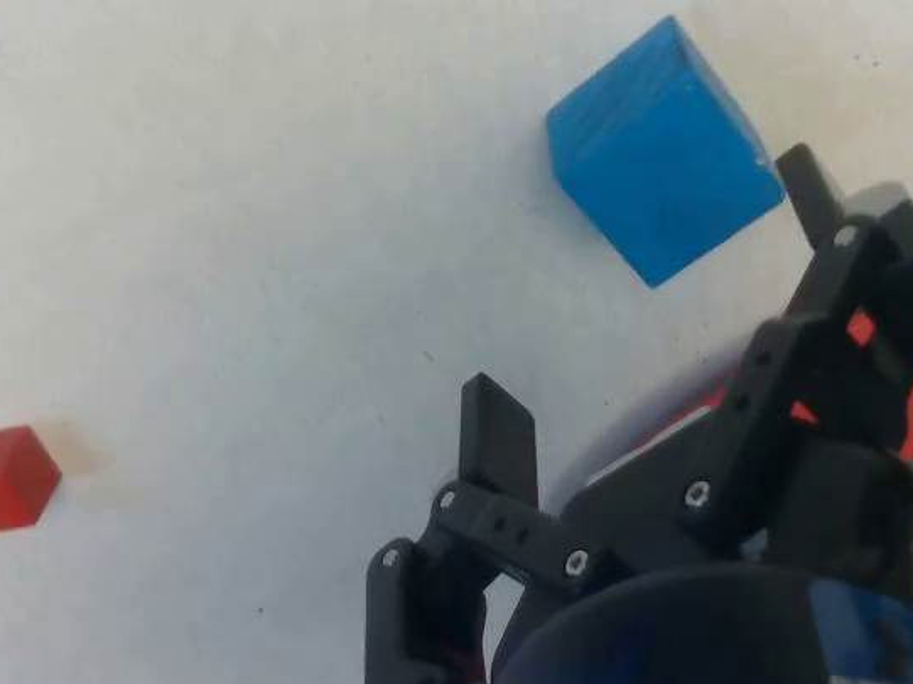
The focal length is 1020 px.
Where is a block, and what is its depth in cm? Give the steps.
Pixel: (657, 152)
Opposite edges: (597, 73), (719, 243)
Size in pixels = sqrt((719 - 597)^2 + (243 - 73)^2) = 209 px
Real size ≈ 6.5 cm
Distance from the camera = focal length * real size / size in pixels = 1020 * 6.5 / 209 = 31.7 cm
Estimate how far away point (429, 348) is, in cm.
39.2
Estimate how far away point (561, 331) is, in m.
0.387
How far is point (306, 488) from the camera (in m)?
0.439
